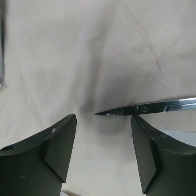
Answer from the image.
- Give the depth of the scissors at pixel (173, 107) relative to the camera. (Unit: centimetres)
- 13.2cm.
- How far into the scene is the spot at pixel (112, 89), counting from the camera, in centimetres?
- 14.2cm.
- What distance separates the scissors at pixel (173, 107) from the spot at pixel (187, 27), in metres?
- 0.063m.
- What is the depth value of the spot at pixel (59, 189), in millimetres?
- 105mm.
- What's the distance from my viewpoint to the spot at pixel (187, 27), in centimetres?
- 10.4cm.
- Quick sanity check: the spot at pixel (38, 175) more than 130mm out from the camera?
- No.
